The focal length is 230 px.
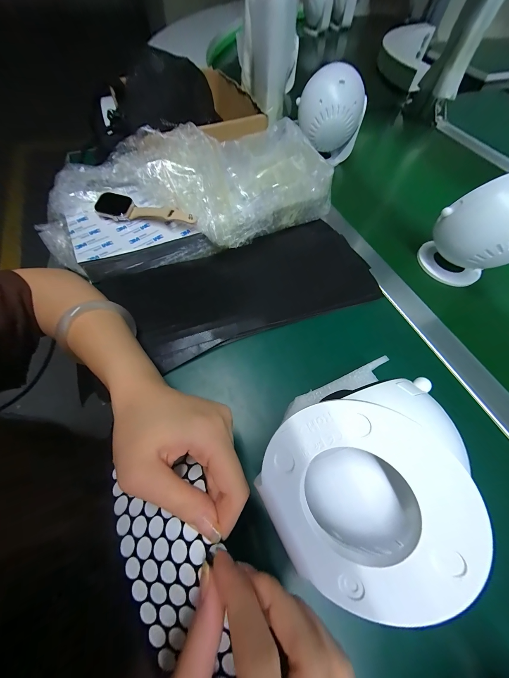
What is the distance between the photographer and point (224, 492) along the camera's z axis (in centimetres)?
12.2

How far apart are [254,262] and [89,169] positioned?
0.767ft

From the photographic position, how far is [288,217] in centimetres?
32.9

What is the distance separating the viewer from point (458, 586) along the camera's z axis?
0.271ft

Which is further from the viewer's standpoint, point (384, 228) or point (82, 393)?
point (384, 228)

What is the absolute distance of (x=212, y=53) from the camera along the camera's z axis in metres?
0.77

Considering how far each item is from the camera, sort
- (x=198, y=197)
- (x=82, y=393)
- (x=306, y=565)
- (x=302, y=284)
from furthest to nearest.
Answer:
1. (x=302, y=284)
2. (x=198, y=197)
3. (x=82, y=393)
4. (x=306, y=565)

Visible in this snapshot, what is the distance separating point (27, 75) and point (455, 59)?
0.78 meters

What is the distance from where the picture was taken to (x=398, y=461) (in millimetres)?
94

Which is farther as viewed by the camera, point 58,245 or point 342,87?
point 342,87

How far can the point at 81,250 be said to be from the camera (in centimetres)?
26.4

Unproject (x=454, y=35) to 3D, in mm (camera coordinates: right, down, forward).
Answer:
(411, -624, 473)

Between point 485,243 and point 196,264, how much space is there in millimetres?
345

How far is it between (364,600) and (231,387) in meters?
0.22

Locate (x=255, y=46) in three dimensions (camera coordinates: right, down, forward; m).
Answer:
(0.002, -0.463, 0.364)

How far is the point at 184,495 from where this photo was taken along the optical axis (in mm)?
120

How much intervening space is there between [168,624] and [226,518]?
6.1 cm

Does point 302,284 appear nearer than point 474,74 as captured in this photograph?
Yes

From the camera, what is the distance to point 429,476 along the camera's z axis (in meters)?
0.09

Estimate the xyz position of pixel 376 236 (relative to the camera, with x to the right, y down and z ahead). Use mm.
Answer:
(443, -372, 834)

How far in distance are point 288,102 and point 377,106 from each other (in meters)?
1.03

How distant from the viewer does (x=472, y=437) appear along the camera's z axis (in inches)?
11.12

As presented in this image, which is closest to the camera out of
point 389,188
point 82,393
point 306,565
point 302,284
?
point 306,565
